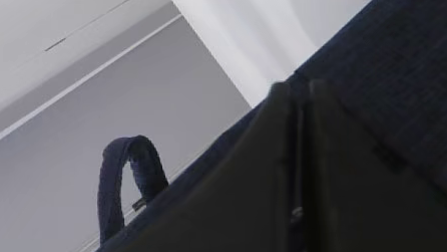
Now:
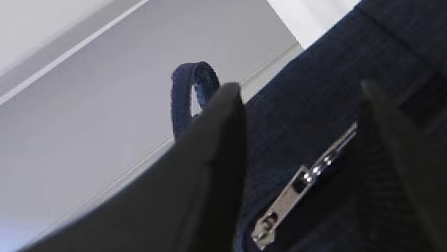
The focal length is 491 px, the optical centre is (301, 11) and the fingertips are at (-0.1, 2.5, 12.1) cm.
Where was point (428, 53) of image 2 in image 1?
[371, 120]
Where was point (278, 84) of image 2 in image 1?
[208, 159]
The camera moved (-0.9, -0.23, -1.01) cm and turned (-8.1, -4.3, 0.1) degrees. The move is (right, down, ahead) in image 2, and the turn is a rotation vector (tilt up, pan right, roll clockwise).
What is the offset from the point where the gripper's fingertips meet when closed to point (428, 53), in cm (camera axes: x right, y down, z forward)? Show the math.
Match in image 1: (371, 120)
Lens distortion: small
Corrected for the turn = (371, 120) rotated by (8.1, 4.3, -0.1) degrees = (407, 50)
Shift in x = 407 - 428 = -21 px
Pixels from centre = 407 - 301 = 106 px
Depth = (focal length × move right - pixels from centre × move ahead) / shift = (491 × (-0.9) - 106 × (-1.01)) / (-21) = (-441.9 - (-107.06)) / (-21) = -334.84 / (-21) = 15.9 cm
Right of the camera = (x - centre x) × depth / focal length = (428 - 301) × 15.9 / 491 = 4.1 cm
Down from the camera = (y - centre y) × depth / focal length = (53 - 11) × 15.9 / 491 = 1.4 cm
From the fingertips = (right, down, depth) - fingertips = (4.1, 1.4, 15.9) - (-0.1, 2.5, 12.1) = (4.2, -1.1, 3.8) cm
Would the fingertips close on that exact spot? no
